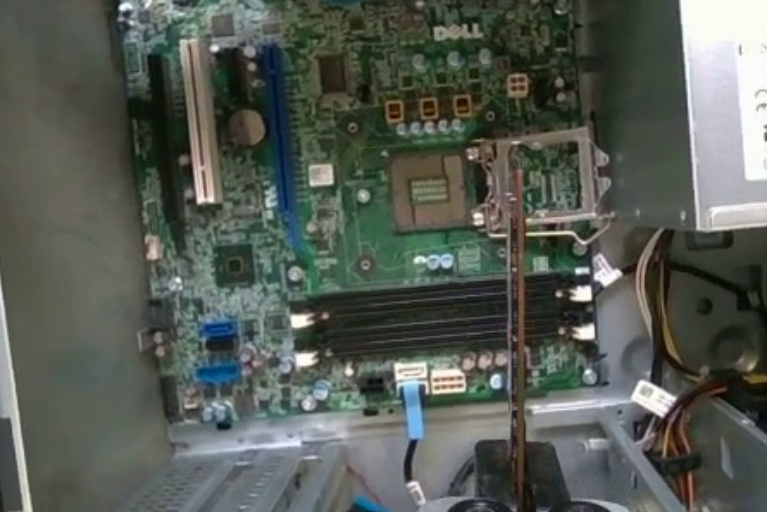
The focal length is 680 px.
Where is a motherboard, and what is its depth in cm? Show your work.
Pixel: (331, 142)
Endpoints: (142, 205), (601, 173)
Apparent size = √((601 − 142)² + (205 − 173)²) = 460 px
True size ≈ 24.9 cm
Distance from the camera = focal length × true size / apparent size = 680 × 24.9 / 460 = 36.8 cm
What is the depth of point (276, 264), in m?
0.38
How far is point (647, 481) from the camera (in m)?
0.29
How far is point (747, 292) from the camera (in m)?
0.39
